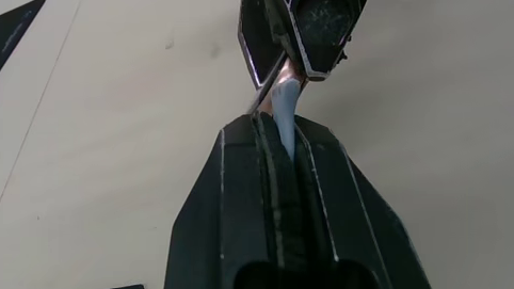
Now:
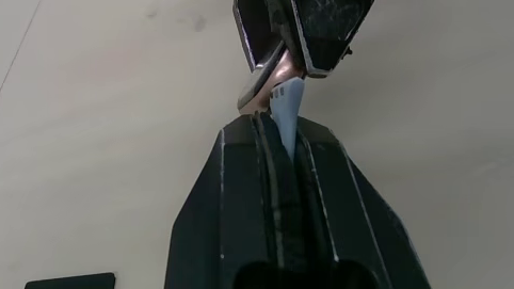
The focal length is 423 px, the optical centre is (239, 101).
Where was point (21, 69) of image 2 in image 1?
[51, 102]
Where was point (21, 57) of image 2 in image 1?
[50, 90]
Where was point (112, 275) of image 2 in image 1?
[142, 287]
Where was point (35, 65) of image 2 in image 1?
[63, 97]
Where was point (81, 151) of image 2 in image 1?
[109, 175]
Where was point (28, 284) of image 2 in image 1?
out of view
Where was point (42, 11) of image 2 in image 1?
[67, 47]
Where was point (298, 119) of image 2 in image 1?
on the gripper
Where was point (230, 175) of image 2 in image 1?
on the gripper
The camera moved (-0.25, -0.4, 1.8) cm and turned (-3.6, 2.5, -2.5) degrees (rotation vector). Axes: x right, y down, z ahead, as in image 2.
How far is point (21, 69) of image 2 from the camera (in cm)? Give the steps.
Match in image 1: (51, 102)
Lens distortion: small
Without the rotation = (51, 102) rotated by (3.6, -2.5, 2.5) degrees = (29, 66)
Parallax in x = 29 - 21 = 8 px, too small to triangulate
Depth by eye ≈ 35.4 cm
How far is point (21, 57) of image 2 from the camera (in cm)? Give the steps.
Match in image 1: (50, 90)
Lens distortion: small
Without the rotation = (50, 90) rotated by (3.6, -2.5, 2.5) degrees = (28, 54)
Parallax in x = 28 - 21 = 7 px, too small to triangulate
Depth by eye ≈ 36.9 cm
